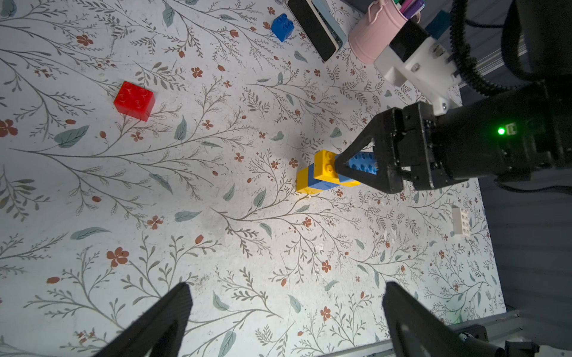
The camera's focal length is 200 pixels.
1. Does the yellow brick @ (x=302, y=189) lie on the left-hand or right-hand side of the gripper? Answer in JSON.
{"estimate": "right"}
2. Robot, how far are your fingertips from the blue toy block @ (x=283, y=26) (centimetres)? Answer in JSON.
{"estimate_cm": 42.2}
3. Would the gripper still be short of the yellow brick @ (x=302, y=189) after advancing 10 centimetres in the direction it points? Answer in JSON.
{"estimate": true}
